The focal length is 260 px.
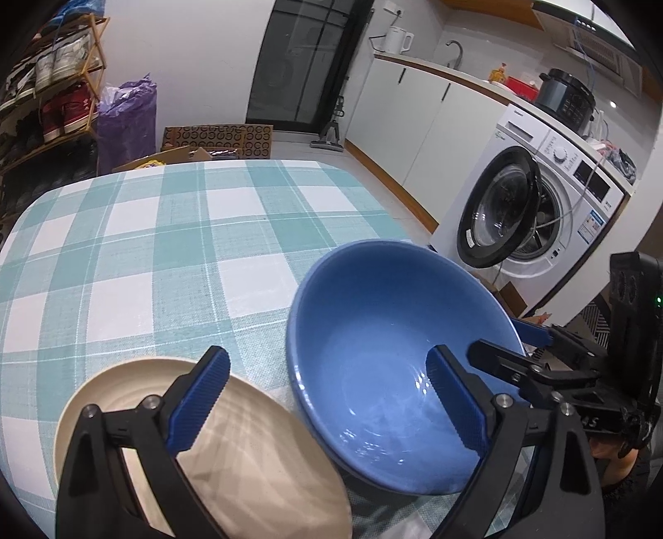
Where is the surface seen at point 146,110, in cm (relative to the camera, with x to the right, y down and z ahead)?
(-60.6, -54.4, 53.8)

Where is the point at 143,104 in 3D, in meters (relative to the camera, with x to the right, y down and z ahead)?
(-0.584, -0.535, 0.493)

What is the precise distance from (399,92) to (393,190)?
681 mm

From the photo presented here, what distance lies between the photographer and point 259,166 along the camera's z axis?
420 millimetres

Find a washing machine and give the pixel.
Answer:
[538,207]

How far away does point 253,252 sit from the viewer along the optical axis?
0.277 metres

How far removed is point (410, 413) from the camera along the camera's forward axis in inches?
6.73

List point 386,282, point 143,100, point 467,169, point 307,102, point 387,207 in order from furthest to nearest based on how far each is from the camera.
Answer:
point 307,102 > point 387,207 > point 467,169 > point 143,100 > point 386,282

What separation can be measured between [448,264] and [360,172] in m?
1.648

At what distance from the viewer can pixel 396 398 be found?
180 millimetres

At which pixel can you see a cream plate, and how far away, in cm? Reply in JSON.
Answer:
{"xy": [257, 456], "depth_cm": 13.3}

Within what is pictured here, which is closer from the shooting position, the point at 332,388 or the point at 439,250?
the point at 332,388

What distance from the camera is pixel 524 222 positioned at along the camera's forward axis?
54.0 centimetres

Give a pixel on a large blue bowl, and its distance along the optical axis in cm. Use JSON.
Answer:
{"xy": [373, 332], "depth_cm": 20.6}

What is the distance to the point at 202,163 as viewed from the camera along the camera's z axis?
15.04 inches

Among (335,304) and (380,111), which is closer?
(335,304)

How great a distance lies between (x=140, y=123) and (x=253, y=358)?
0.872 meters

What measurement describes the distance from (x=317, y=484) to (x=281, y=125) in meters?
1.993

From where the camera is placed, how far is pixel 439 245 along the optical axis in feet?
3.860

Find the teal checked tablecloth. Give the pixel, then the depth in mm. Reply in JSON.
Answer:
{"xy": [165, 249], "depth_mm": 243}

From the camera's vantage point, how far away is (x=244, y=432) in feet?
0.458
